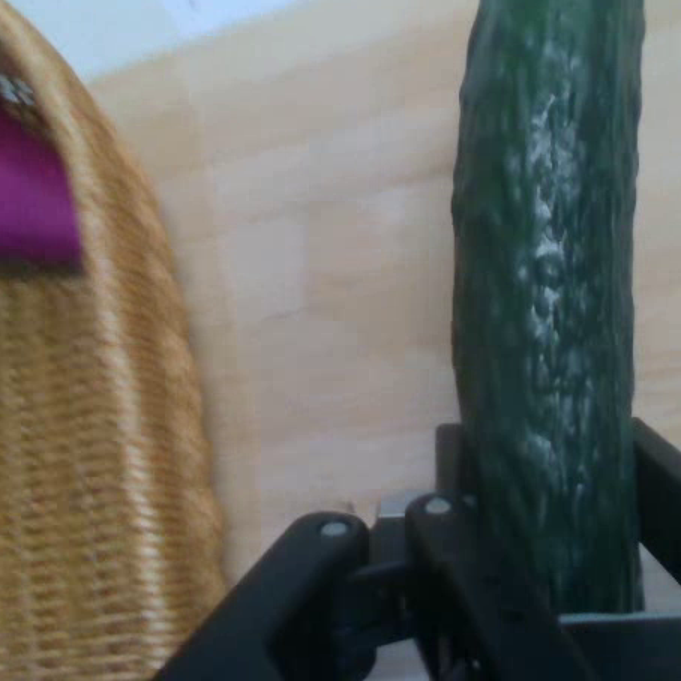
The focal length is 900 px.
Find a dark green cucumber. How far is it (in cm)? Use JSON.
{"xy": [546, 170], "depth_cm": 16.0}
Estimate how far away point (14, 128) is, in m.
0.29
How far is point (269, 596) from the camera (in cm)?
11.5
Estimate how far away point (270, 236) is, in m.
0.29
